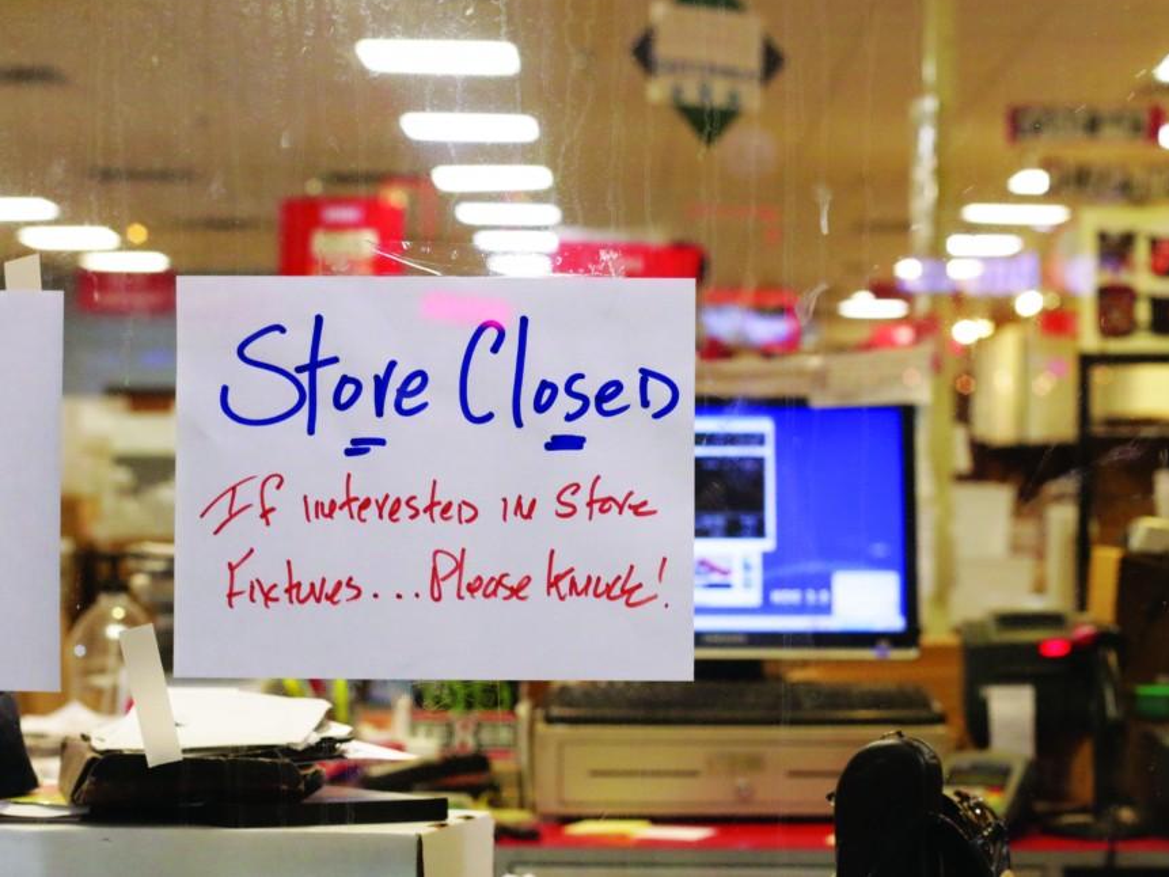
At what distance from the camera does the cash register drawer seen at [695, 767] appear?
Roughly 225.8 centimetres
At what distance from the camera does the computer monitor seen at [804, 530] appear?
Roughly 223.0 centimetres
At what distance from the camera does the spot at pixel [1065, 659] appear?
Roughly 243.9 centimetres
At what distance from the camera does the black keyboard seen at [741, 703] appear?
Roughly 228.5 centimetres
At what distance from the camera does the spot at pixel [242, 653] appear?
Roughly 151.4 centimetres
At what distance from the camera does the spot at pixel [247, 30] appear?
Roughly 161.5 centimetres
